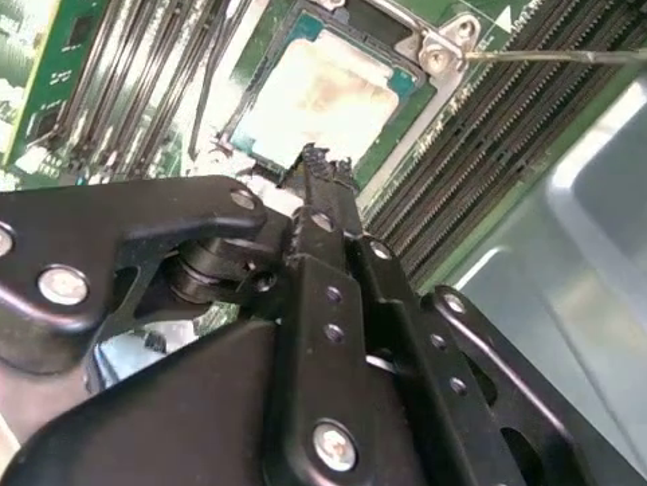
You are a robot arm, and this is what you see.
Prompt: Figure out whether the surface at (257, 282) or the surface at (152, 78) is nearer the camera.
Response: the surface at (257, 282)

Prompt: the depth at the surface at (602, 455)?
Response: about 3.8 inches

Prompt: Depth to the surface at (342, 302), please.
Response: about 3.6 inches

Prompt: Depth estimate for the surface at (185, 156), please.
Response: about 7.7 inches

